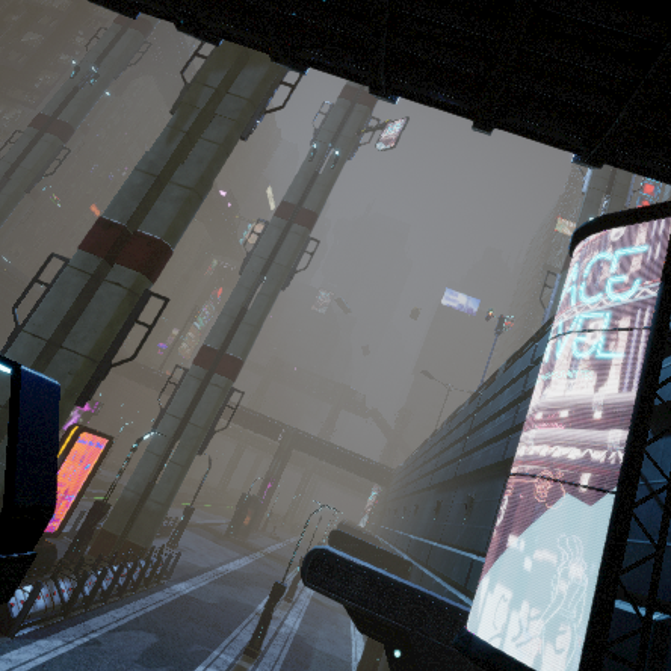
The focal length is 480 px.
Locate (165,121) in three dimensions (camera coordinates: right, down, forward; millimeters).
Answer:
(-25775, -32671, 75800)

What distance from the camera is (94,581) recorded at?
1639 centimetres

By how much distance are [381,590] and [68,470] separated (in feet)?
126

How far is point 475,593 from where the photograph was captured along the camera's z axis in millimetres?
10351

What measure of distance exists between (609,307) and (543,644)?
607 centimetres

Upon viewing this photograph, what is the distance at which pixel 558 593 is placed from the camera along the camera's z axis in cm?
672

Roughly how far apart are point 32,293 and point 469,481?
48.2m

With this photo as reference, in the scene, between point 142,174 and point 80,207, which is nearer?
point 142,174

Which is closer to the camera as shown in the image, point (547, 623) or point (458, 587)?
point (547, 623)

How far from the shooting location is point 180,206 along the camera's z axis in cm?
1382

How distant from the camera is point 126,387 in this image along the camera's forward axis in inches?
2787

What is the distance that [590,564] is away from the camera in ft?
21.6

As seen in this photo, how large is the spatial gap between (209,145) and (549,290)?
59.9 m

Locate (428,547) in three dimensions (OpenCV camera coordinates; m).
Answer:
(3.47, 7.85, 17.61)

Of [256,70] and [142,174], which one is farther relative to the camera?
[256,70]

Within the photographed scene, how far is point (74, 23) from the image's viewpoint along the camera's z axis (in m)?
58.8

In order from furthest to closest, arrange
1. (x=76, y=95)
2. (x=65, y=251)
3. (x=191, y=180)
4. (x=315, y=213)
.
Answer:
(x=65, y=251), (x=76, y=95), (x=315, y=213), (x=191, y=180)

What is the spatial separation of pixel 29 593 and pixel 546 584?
40.0 feet

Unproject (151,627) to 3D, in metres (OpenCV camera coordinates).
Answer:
(-5.97, 9.59, 16.03)

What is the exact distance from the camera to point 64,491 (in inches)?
1416

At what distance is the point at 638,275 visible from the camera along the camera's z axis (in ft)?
27.0

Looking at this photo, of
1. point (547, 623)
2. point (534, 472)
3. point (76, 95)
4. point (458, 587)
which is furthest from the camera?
point (76, 95)

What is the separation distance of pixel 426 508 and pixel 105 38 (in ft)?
111
